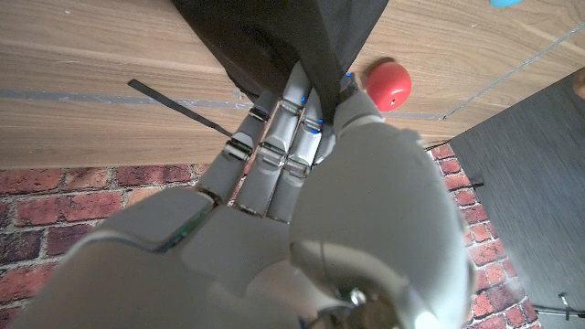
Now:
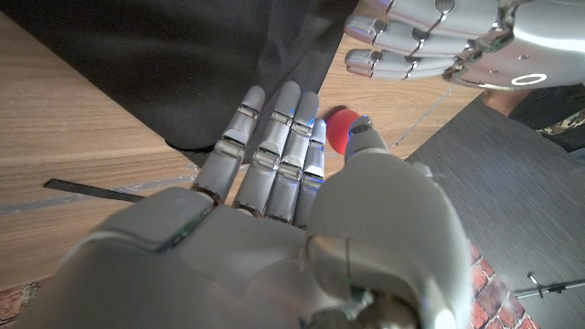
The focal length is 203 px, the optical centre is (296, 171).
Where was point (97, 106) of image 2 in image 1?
[171, 17]
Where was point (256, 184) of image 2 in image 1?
moved
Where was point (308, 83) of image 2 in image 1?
[358, 23]
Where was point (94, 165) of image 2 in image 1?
[163, 74]
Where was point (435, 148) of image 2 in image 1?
[494, 138]
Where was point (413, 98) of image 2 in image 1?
[476, 64]
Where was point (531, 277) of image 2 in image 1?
[562, 297]
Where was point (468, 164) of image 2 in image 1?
[530, 163]
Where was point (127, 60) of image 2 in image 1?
out of view
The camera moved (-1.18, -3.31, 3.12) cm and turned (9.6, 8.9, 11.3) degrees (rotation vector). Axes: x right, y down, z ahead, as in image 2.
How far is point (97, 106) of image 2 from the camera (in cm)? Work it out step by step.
Same point in image 1: (171, 17)
Lens distortion: small, but non-square pixels can throw off triangulation
Depth by eye ≈ 20.6 cm
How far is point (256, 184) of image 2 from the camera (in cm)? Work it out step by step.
Same point in image 1: it moved, so can't triangulate
Depth by eye ≈ 10.1 cm
